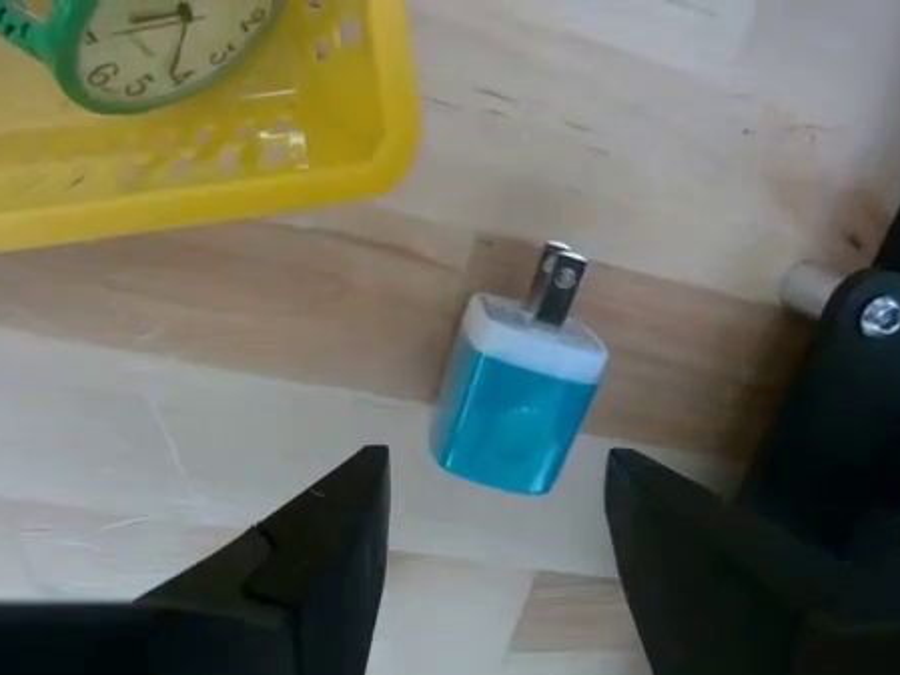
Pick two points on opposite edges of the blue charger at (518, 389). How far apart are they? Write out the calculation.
Actual size: about 5.5 cm
Edge pixels: (488, 486), (564, 245)
Size in the image = sqrt((564 - 488)^2 + (486 - 245)^2) = 253 px
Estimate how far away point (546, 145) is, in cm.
13.9
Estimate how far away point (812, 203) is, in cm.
15.1
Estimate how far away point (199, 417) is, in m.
0.15
